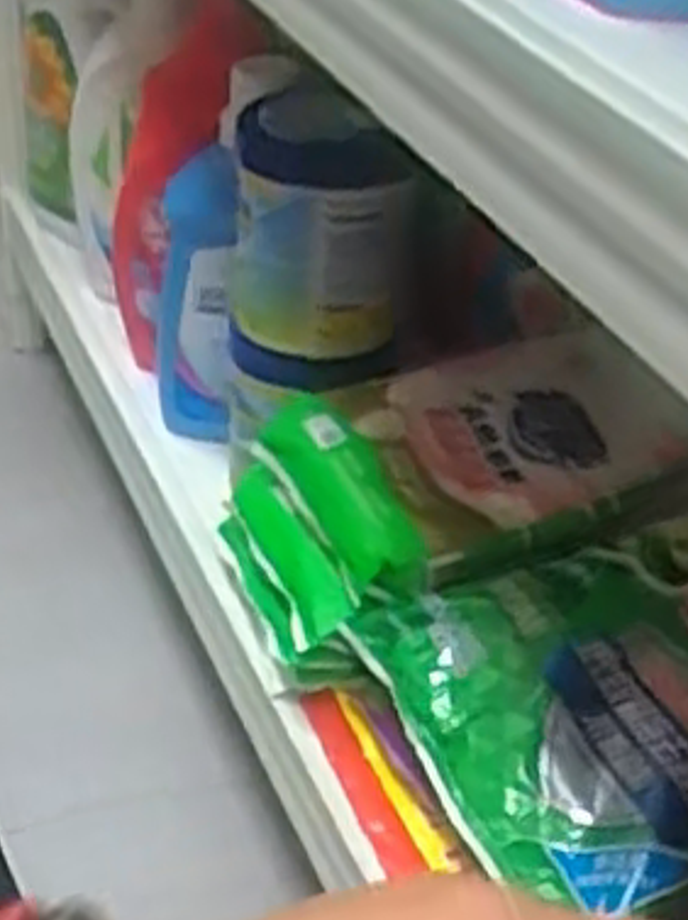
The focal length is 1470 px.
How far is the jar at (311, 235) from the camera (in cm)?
94.7
